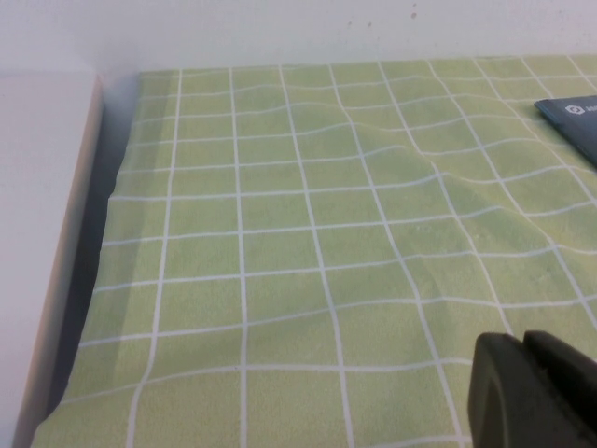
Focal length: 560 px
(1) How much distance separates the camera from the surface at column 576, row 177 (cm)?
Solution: 42.6
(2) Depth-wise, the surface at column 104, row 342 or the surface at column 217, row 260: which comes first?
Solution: surface at column 104, row 342
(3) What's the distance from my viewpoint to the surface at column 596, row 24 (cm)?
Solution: 60.9
